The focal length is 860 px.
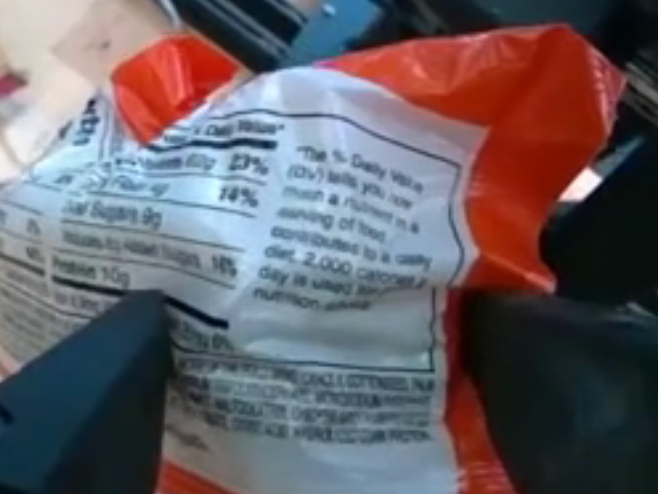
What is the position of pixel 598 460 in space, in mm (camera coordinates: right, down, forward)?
(23, 18, 79)

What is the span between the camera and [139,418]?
87mm

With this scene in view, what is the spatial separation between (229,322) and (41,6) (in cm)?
45.4

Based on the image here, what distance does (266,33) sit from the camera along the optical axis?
1.956 ft

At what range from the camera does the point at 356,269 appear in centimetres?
10.3

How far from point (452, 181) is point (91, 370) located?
51 millimetres

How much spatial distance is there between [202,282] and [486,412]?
3.7 centimetres

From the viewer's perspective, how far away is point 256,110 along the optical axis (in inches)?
4.29

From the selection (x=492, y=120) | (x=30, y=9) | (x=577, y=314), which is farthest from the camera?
(x=30, y=9)

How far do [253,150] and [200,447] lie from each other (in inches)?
1.53

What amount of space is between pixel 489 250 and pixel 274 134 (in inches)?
1.18

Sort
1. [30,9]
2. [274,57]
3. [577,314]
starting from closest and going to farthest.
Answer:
[577,314] → [30,9] → [274,57]

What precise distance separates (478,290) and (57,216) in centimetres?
5.7

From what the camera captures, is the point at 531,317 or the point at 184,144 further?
the point at 184,144

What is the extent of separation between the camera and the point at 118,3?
54.2 centimetres

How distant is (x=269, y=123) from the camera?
0.354ft

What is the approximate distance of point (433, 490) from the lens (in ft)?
0.364

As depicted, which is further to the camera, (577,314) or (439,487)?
(439,487)

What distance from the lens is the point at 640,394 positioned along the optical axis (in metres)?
0.074

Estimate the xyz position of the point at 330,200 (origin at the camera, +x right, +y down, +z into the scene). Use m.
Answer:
(0.000, -0.006, 0.105)

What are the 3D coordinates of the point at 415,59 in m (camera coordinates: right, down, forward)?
(0.011, -0.024, 0.111)

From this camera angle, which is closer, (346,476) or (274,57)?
(346,476)

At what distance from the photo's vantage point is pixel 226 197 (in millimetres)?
105
